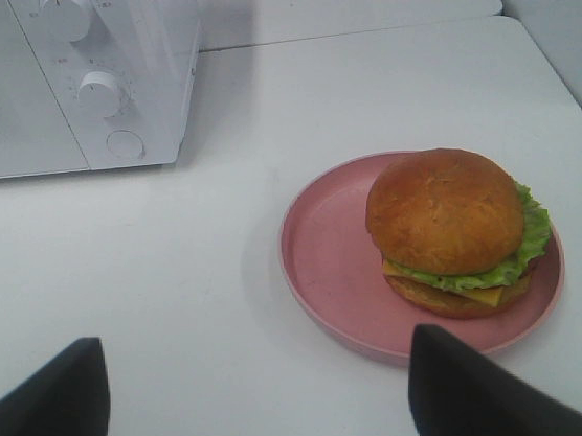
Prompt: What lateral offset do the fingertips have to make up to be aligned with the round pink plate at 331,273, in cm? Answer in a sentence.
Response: Lining my fingers up with the round pink plate at 331,273 takes a sideways move of 7.4 cm to the right.

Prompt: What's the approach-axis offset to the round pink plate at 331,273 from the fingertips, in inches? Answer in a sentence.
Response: In the pointing direction, the distance still to close between the jaws and the round pink plate at 331,273 is 11.2 in.

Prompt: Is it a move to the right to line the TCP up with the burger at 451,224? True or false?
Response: true

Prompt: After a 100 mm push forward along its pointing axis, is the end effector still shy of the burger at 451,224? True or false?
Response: true

